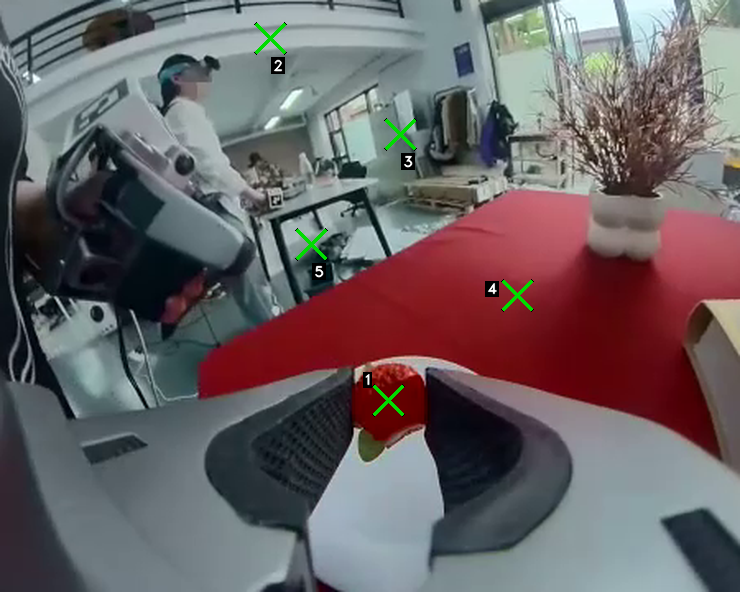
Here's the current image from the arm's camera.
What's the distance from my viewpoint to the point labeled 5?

2.23 m

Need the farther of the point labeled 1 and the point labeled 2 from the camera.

the point labeled 2

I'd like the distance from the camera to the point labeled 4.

0.23 m

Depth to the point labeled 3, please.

3.33 m

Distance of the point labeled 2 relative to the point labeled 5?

2.42 m

